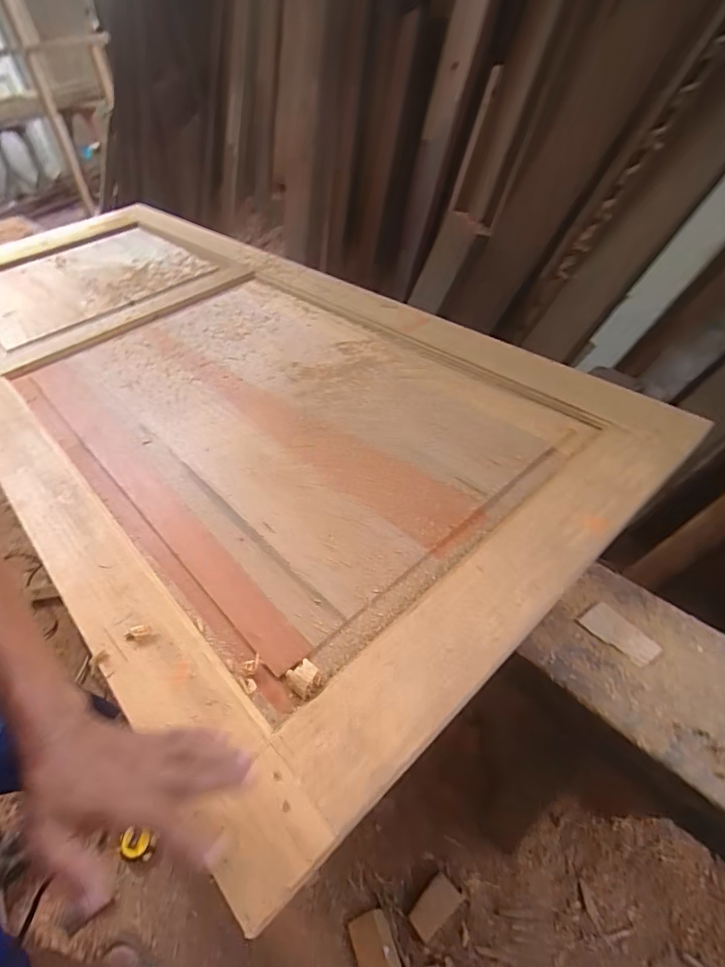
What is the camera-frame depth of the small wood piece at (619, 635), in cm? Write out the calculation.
Opposite edges: (587, 609), (654, 661)
True span across the view ≈ 10.0 cm
Span in the image = √((654 − 587)² + (661 − 609)²) = 85 px
Focal length ≈ 470 px
Depth = focal length × true span / span in the image = 470 × 10.0 / 85 = 55.3 cm
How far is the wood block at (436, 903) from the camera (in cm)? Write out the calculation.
Opposite edges: (453, 884), (414, 930)
True span across the view ≈ 10.9 cm
Span in the image = √((453 − 414)² + (930 − 884)²) = 60 px
Depth = focal length × true span / span in the image = 470 × 10.9 / 60 = 85.4 cm
